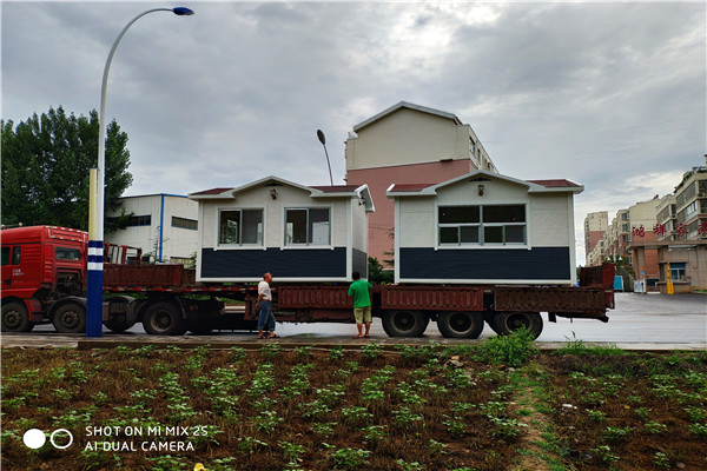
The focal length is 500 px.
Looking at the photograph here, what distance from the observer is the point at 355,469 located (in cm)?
407

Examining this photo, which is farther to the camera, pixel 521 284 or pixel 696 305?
pixel 696 305

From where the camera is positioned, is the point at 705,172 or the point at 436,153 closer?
the point at 436,153

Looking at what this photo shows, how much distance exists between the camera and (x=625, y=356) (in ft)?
28.0

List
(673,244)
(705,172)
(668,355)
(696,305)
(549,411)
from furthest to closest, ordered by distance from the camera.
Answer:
1. (705,172)
2. (673,244)
3. (696,305)
4. (668,355)
5. (549,411)

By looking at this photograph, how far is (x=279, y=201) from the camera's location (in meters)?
15.1

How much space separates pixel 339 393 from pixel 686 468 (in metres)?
3.56

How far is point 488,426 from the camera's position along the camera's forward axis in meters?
5.26

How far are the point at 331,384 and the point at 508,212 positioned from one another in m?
9.07

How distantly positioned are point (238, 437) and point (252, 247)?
34.8 ft

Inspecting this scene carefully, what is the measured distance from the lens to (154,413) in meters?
5.39

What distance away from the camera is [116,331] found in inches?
622

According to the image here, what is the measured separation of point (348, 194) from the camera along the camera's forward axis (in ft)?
47.5

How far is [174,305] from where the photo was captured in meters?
14.8

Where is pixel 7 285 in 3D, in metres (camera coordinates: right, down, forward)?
(-10.59, 1.53, 15.17)

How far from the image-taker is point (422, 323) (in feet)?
44.3

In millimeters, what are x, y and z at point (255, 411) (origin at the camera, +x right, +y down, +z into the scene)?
(-1110, 1987, 5590)

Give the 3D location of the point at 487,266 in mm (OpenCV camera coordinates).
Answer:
(3734, 872, 13836)

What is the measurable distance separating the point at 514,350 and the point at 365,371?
2746 mm

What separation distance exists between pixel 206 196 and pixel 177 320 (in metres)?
3.85

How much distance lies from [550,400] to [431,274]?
790 cm

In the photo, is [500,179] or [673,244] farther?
[673,244]

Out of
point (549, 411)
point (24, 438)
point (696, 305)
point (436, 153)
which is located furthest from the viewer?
point (436, 153)
